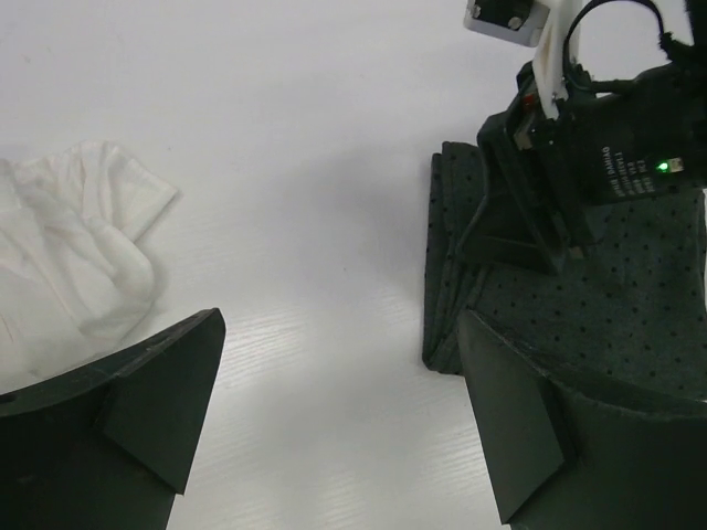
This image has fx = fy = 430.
am i right that the dark skirt at pixel column 630, row 309 is further from camera than the spot at column 587, row 147
Return a boolean.
Answer: True
